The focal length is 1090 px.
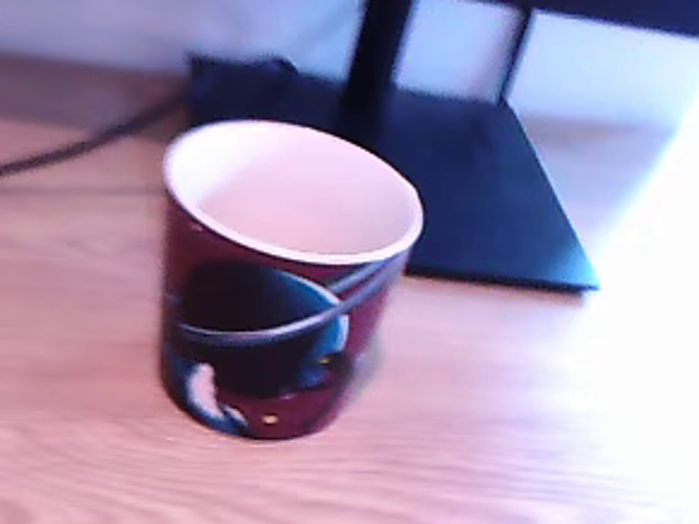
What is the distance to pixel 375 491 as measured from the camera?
14.09 inches

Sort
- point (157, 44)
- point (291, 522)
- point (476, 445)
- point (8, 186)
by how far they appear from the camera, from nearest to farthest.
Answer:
1. point (291, 522)
2. point (476, 445)
3. point (8, 186)
4. point (157, 44)

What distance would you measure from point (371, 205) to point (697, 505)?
0.158 metres

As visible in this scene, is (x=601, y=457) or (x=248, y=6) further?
(x=248, y=6)

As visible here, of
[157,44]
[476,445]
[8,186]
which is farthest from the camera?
[157,44]

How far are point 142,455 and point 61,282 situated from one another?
0.318ft

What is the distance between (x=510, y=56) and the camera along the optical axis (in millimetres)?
635

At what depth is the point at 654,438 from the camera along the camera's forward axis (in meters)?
0.419

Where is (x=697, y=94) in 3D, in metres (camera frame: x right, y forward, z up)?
(0.208, 0.684, 0.099)

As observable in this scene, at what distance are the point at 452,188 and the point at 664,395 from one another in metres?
0.151

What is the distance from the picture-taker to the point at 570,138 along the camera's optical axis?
2.109ft

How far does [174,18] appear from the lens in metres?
0.579

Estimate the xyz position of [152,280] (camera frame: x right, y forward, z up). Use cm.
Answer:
(-7.8, 42.9, -0.7)

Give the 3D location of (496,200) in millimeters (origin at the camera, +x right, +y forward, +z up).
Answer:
(71, 539, 29)

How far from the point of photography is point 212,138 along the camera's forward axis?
0.366 meters

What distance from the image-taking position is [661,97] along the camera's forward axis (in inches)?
26.70

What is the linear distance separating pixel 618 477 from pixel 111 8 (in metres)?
0.347

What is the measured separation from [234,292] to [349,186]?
0.242 feet

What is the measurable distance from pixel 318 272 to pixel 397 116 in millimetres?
286

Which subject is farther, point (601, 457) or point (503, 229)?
point (503, 229)

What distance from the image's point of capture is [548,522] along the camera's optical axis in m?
0.365

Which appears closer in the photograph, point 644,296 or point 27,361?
point 27,361

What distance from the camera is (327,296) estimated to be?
32.7 cm
